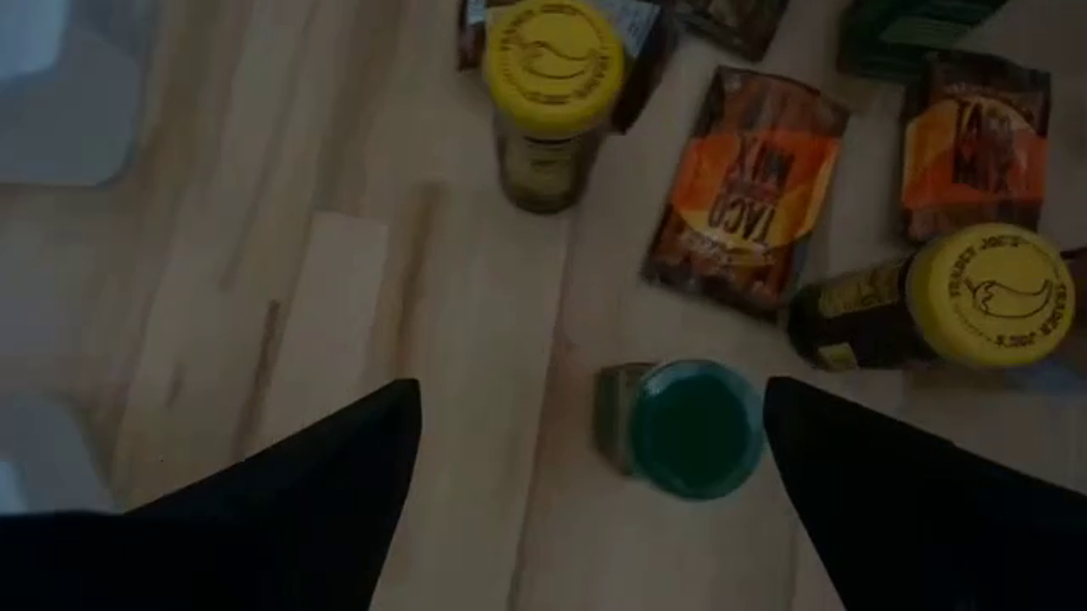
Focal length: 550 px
When you look at this picture and think about how far things are from the camera, which would you say is nearer, the green-lidded jar or the taco-mix packet? Tell me briefly. The green-lidded jar.
How wide does the hand have to open to take the taco-mix packet? Give it in cm. Tell me briefly. 7.9 centimetres, roughly.
Okay, and how long is the taco-mix packet? Give it in cm. Tell me briefly. Somewhere around 12.4 centimetres.
